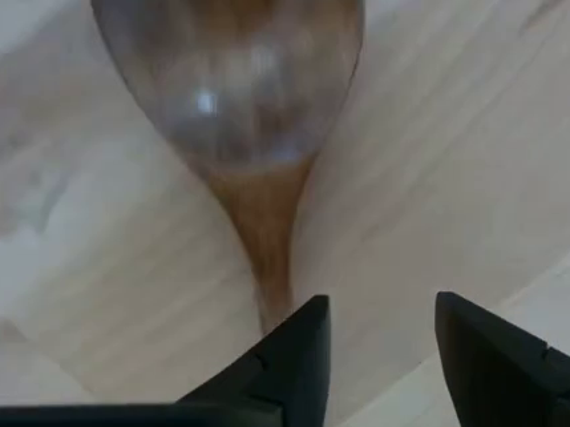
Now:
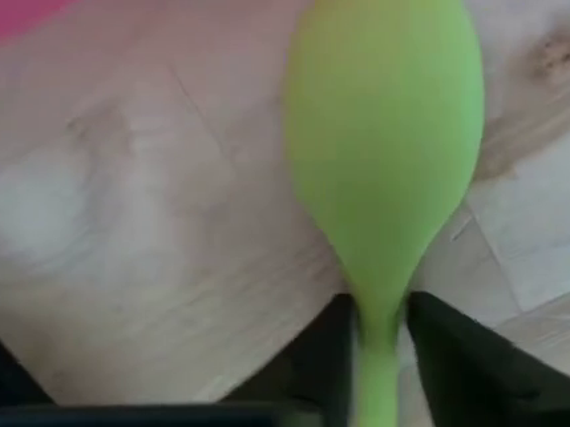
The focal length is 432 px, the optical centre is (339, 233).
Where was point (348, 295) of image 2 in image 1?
on the gripper
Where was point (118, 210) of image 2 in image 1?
out of view
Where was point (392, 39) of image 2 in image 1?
out of view
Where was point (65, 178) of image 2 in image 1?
out of view
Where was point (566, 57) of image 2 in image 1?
out of view
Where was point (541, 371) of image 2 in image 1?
on the gripper
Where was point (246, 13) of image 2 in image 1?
out of view
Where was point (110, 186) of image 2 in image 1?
out of view
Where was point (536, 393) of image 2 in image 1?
on the gripper
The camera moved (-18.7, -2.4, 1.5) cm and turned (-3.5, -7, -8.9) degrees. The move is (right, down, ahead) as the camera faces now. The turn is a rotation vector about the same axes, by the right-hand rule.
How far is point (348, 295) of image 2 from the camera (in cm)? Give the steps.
In image 1: it moves with the camera, so can't triangulate
Estimated depth ≈ 10.3 cm
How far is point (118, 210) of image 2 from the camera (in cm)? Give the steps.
In image 1: out of view, so can't triangulate
Estimated depth ≈ 10.3 cm
